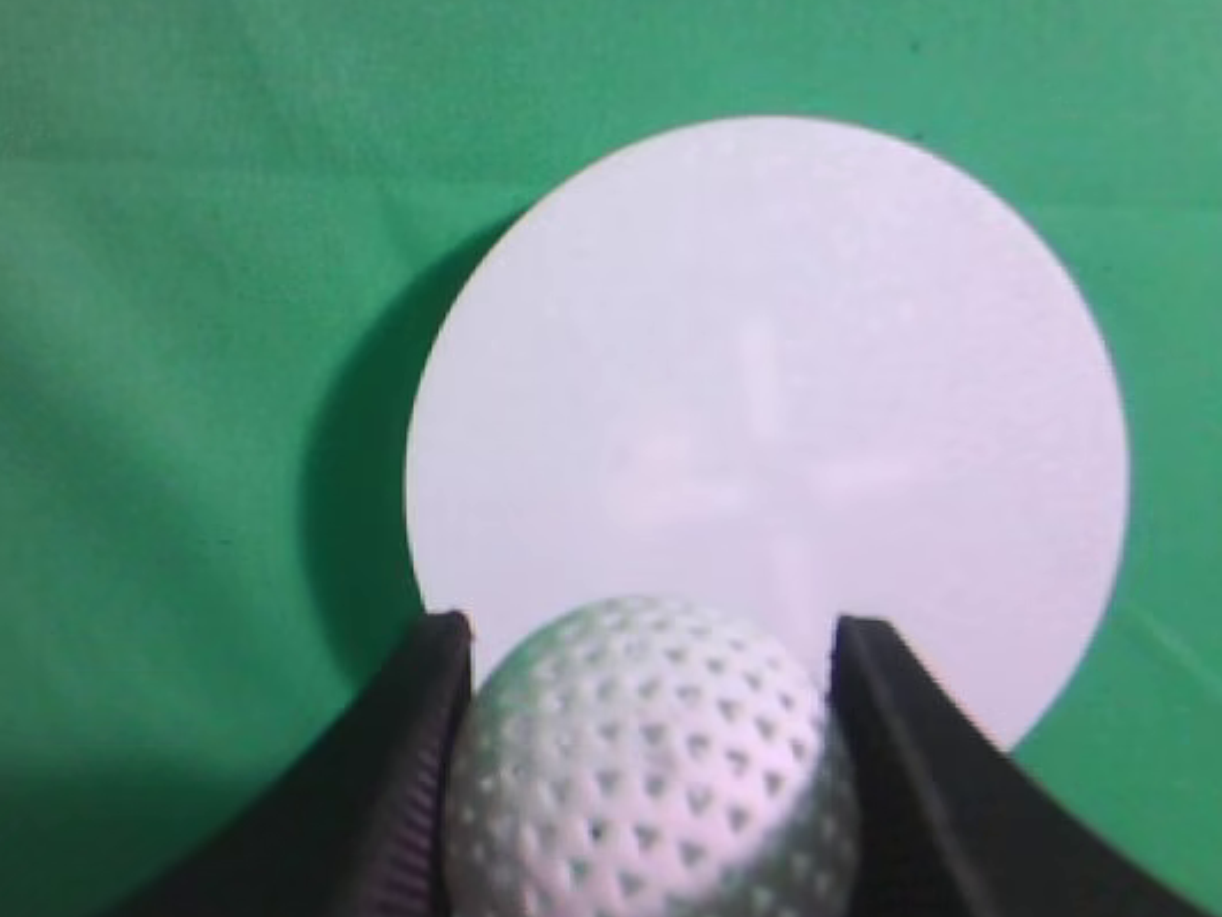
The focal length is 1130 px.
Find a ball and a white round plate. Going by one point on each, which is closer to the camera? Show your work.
Ball: pixel (651, 805), depth ≈ 8.9 cm
White round plate: pixel (768, 375), depth ≈ 18.7 cm
Depths: 8.9 < 18.7
Answer: ball
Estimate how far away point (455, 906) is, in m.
0.09
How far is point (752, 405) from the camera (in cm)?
18.7
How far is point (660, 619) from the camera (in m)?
0.10
